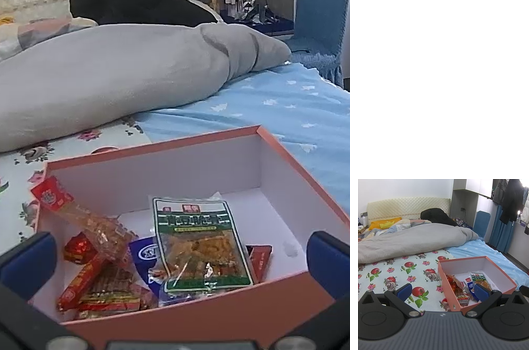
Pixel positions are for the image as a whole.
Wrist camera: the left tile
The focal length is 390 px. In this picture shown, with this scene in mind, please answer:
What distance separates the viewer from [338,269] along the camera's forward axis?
0.341ft

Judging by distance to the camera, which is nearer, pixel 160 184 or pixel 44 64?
pixel 160 184

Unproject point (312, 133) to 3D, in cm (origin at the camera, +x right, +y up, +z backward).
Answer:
(29.6, 8.6, -80.1)

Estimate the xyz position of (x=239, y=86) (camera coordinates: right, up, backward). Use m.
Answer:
(0.178, 0.241, -1.042)

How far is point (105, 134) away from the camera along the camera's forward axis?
2.822 ft

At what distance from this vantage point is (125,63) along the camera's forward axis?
3.169 ft

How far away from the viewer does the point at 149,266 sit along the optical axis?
44.7 cm

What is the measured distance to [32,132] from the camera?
0.823 metres

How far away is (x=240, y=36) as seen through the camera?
105.0 centimetres

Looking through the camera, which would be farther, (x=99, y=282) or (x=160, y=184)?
(x=160, y=184)

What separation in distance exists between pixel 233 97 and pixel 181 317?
760 millimetres

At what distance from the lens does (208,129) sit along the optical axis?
838mm

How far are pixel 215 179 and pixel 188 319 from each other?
32.5 centimetres

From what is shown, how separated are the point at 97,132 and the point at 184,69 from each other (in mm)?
274

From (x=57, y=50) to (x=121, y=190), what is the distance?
623 millimetres

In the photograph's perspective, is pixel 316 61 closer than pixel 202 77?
No

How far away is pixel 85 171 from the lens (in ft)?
1.880
